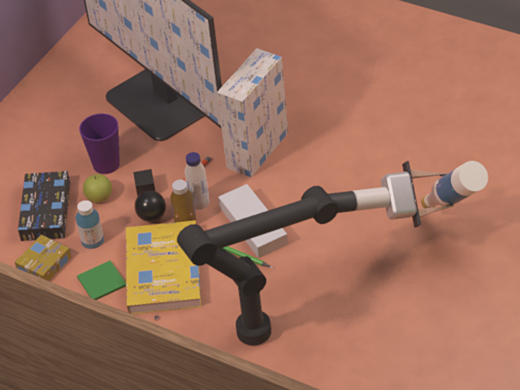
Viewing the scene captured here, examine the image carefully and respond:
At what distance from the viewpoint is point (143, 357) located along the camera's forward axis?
8.451 ft

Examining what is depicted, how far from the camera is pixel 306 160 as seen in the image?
3.366m

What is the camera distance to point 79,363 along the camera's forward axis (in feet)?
8.878

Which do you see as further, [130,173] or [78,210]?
[130,173]

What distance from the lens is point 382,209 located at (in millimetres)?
3248

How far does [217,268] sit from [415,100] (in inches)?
33.15

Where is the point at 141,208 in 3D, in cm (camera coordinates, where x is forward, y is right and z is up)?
(322.9, -24.6, -2.8)

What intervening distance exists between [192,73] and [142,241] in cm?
38.3

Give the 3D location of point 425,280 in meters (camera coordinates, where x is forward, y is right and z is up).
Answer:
(3.103, 0.331, -0.172)

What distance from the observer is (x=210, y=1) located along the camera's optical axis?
3775mm

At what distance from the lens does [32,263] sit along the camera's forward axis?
10.411 ft

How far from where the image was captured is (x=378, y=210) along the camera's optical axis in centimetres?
324.7

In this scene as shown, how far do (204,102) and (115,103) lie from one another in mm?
287

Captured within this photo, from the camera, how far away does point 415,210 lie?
3.033 metres

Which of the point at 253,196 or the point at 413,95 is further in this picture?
the point at 413,95

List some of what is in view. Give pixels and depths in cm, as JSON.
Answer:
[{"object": "block", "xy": [144, 181], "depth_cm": 330.2}, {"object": "monitor", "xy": [166, 61], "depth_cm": 337.5}]

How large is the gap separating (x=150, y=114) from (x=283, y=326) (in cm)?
68.9

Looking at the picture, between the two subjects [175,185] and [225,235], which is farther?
[175,185]
